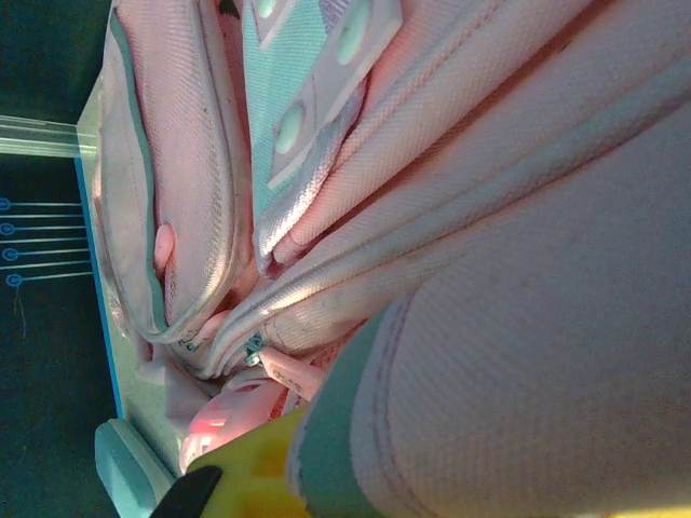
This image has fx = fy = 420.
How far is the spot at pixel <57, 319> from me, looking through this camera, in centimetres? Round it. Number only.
61
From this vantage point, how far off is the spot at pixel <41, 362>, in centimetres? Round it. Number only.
58
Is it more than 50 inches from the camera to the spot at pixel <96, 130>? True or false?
false
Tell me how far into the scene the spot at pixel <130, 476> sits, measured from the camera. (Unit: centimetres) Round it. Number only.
44
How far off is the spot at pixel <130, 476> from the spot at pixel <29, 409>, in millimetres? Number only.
234
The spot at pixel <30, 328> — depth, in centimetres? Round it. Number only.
58
